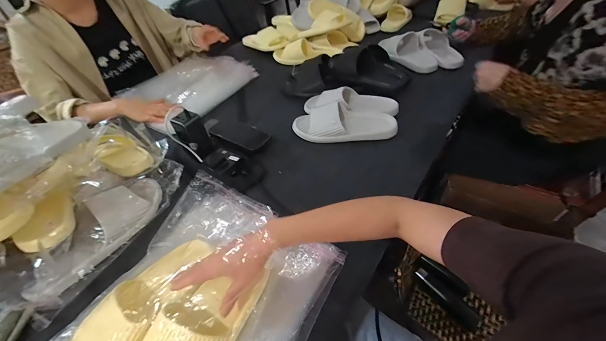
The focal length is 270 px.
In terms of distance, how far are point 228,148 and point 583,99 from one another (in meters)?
0.874

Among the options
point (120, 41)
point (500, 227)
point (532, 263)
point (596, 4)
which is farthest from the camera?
point (120, 41)

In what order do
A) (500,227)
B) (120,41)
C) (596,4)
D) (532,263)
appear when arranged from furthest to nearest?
(120,41)
(596,4)
(500,227)
(532,263)

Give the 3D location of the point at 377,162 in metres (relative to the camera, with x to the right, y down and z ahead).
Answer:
(0.204, -0.023, 0.731)

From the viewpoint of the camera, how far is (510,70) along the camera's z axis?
68.2cm

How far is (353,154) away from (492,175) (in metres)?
0.704

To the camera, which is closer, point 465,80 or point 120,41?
point 465,80

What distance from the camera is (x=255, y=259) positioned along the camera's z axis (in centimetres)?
38.6

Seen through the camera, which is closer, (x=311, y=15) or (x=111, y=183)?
(x=111, y=183)

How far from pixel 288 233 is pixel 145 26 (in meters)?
1.121

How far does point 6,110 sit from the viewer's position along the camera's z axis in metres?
0.462

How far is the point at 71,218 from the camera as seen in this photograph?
1.649ft

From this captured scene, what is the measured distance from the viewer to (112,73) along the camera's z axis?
1022 millimetres

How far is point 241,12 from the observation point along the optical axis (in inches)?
69.52

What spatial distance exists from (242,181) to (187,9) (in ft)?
4.269

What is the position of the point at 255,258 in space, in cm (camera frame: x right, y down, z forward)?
(-6.9, 12.6, 38.6)

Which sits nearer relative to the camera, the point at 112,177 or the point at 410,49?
the point at 112,177

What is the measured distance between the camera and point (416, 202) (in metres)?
0.399

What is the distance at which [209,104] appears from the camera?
0.953 metres

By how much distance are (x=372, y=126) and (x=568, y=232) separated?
1037 millimetres

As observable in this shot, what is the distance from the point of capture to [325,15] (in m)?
0.993

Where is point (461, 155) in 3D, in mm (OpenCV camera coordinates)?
(619, -57, 1052)

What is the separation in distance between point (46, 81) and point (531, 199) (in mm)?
1755
